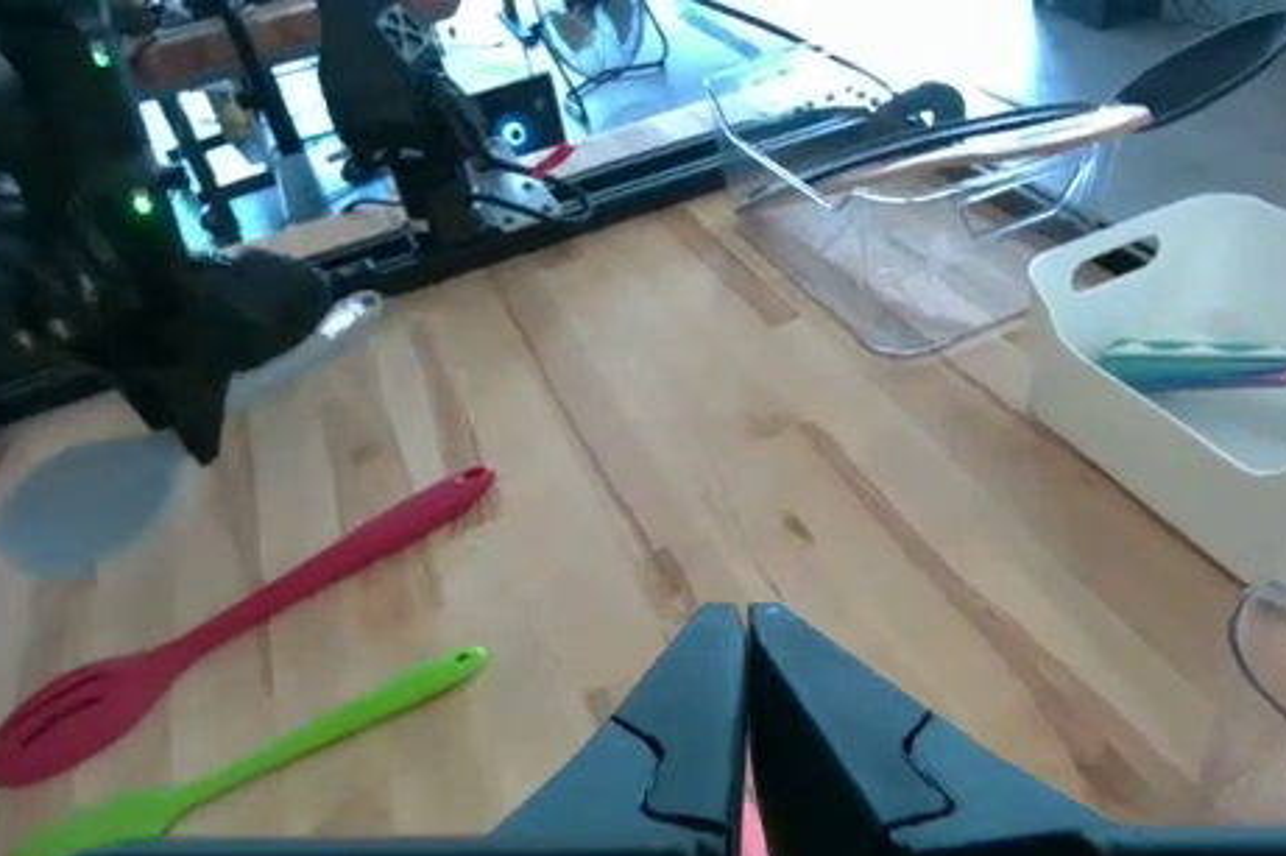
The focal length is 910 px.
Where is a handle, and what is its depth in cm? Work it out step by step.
Pixel: (428, 681)
Edges: (176, 805), (486, 650)
Size in the image = √((486 - 176)² + (805 - 650)²) = 347 px
Real size ≈ 14.3 cm
Distance = focal length · real size / size in the image = 910 · 14.3 / 347 = 37.5 cm
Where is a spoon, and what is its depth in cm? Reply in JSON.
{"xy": [85, 709], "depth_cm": 42.3}
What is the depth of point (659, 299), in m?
0.629
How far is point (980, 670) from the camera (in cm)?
37.7
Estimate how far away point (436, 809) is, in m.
0.365
